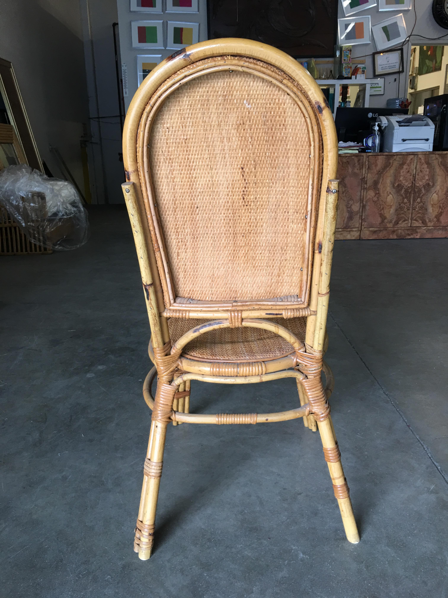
Range to the desktop printer at (x=407, y=133)?
(1) 4.57 m
(2) 2.51 m
(1) 4.57 m
I need the length of the bamboo upright post at (x=319, y=344).
(1) 1.39 m
(2) 0.81 m
(2) 0.81 m
What depth would a depth sensor at the camera report for the chair's arched back frame at (x=316, y=192)?
(1) 1.26 m
(2) 2.74 m
(1) 1.26 m
Figure out the length of the desktop printer at (x=407, y=133).
(1) 0.37 m
(2) 0.79 m
(1) 0.37 m
Do you know how wide the chair's arched back frame at (x=316, y=192) is?
(1) 0.39 m
(2) 0.61 m
(1) 0.39 m
